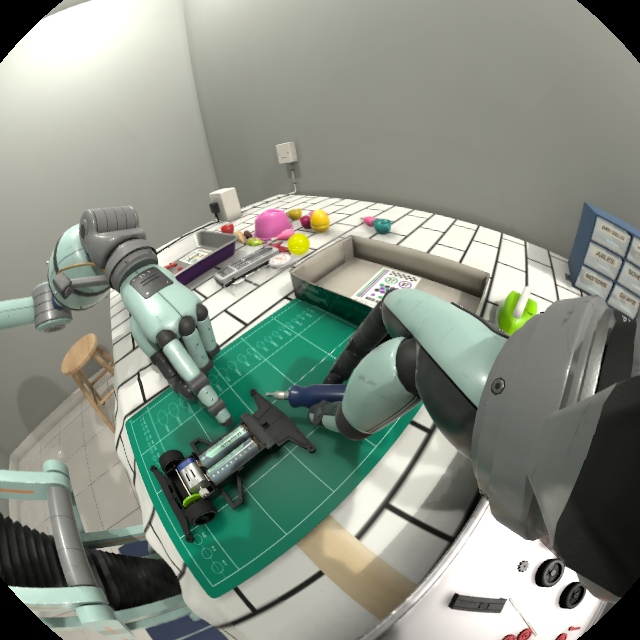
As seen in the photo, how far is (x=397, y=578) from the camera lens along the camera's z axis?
9.6 cm

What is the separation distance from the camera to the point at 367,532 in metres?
0.128

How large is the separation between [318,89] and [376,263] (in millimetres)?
706

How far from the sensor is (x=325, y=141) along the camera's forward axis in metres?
0.705

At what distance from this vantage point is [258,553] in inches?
4.69

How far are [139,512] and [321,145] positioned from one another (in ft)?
5.521

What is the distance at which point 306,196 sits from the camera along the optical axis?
869mm

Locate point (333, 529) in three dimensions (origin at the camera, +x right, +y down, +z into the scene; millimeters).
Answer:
(10, 152, 134)

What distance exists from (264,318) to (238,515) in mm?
241

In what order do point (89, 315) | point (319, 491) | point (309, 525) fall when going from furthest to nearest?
point (89, 315)
point (319, 491)
point (309, 525)

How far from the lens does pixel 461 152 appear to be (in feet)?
1.462

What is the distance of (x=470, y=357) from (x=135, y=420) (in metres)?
0.319

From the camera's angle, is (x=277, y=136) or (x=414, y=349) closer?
(x=414, y=349)

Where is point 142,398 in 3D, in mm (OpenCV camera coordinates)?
(-222, 98, 243)

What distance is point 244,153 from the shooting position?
103.5 centimetres

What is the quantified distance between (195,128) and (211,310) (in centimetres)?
154.3

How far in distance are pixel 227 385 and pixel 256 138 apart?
1.151 metres

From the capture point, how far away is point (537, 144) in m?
0.291

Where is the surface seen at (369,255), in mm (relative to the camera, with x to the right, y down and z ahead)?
(82, -107, 397)

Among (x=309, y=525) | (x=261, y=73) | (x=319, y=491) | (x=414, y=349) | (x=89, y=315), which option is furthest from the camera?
(x=89, y=315)

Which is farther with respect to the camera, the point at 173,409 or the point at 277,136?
the point at 277,136

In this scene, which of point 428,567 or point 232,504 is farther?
point 232,504

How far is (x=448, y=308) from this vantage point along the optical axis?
3.37 inches
